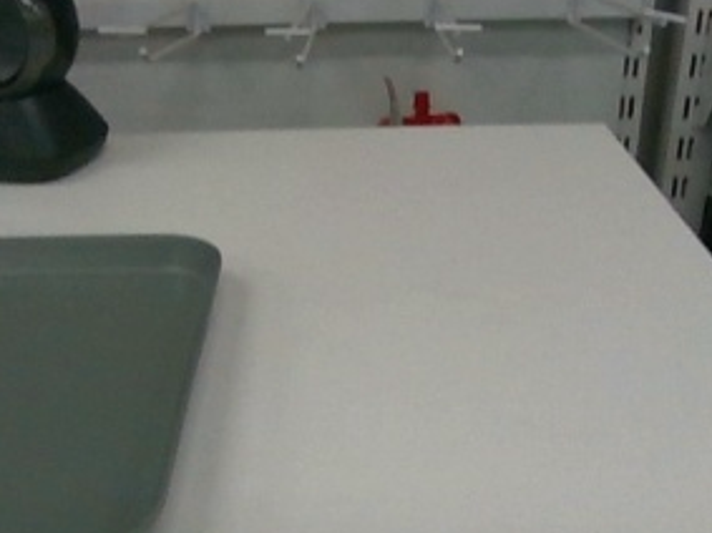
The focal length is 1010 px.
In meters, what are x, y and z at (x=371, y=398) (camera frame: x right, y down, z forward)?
(0.006, 0.054, 0.407)

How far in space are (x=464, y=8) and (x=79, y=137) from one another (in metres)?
0.607

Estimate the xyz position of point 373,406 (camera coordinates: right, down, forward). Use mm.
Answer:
(7, 56, 402)

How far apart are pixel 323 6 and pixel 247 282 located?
0.708 meters

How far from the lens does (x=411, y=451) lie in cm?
37.1

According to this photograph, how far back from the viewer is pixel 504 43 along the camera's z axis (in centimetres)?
118.5

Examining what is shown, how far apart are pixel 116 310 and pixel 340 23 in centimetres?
75.9

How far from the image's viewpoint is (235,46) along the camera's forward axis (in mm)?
1177

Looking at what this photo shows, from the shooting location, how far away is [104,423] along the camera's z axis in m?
0.385

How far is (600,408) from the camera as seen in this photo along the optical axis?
0.398 meters

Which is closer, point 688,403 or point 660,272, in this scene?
point 688,403

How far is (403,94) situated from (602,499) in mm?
906

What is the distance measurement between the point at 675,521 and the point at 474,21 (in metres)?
0.912

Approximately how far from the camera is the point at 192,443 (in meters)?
0.378

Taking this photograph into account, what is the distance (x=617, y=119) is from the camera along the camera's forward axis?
123.0cm

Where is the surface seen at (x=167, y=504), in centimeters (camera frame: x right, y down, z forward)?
(-6.5, 8.2, 34.3)

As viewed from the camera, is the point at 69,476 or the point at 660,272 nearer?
the point at 69,476

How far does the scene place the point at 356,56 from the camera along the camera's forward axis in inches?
46.66

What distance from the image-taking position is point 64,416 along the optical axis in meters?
0.391

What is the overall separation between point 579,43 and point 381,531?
0.961 m
